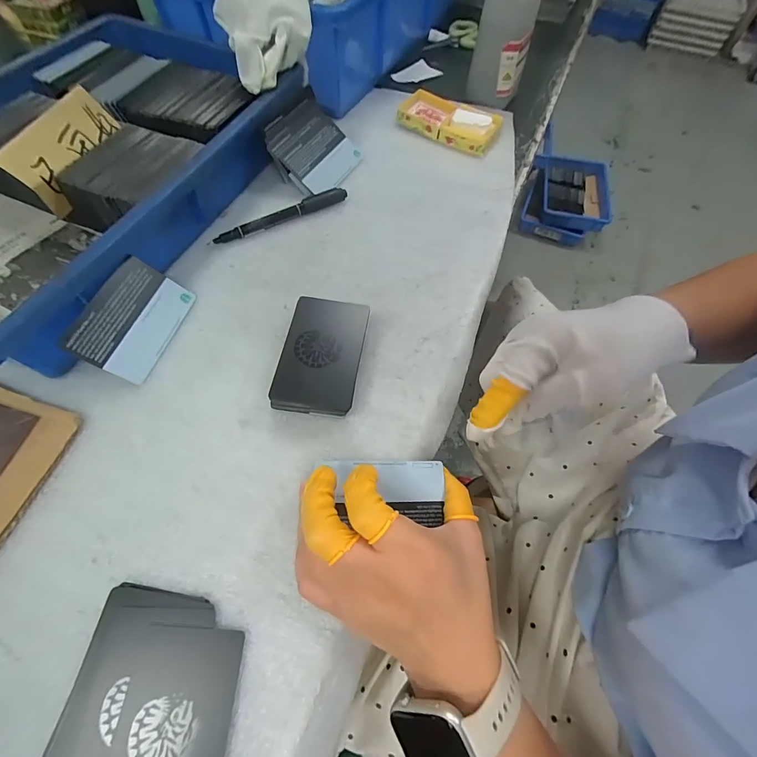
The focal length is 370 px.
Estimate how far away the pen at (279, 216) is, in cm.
34.1
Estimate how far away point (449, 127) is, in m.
0.407
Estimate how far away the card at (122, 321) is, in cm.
27.1
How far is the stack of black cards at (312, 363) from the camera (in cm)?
26.8
